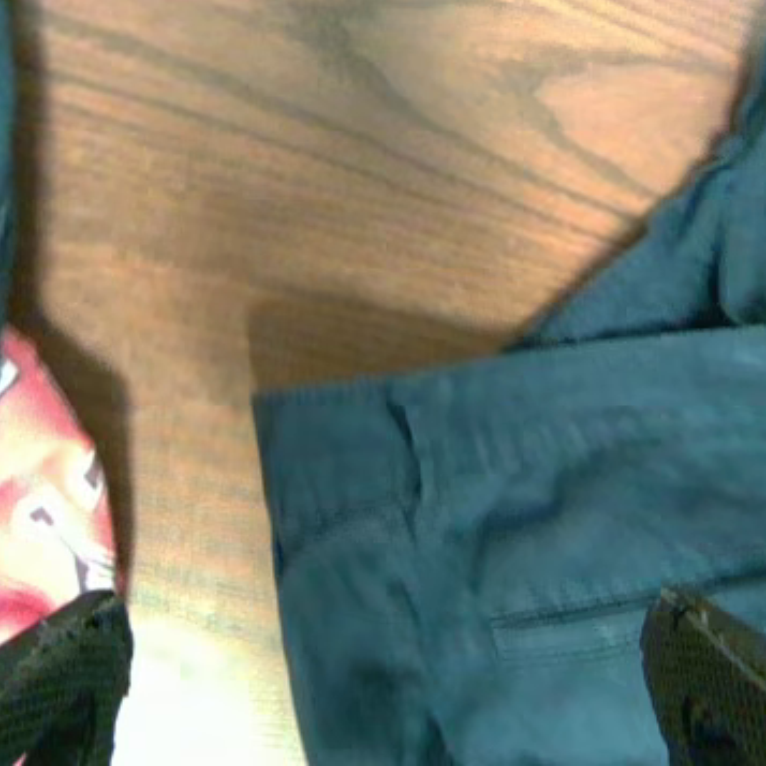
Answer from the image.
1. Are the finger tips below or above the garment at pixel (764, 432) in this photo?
Below
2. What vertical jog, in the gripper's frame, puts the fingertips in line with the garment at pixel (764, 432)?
Down: 7.5cm
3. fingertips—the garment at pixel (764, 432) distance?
About 25.1cm
